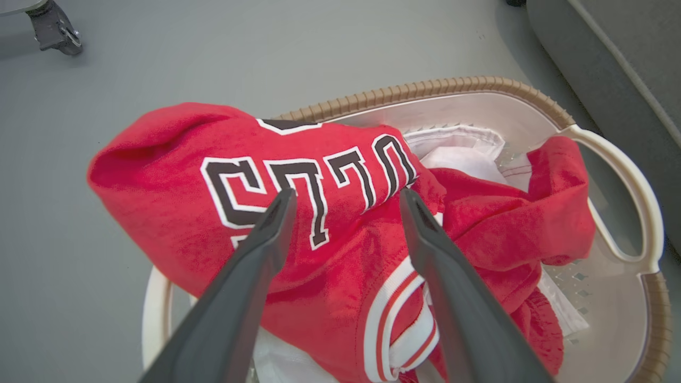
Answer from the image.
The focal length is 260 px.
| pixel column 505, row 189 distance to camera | 19.4 centimeters |
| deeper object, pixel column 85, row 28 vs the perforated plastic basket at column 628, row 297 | Pixel column 85, row 28 |
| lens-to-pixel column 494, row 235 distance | 16.5 centimeters |
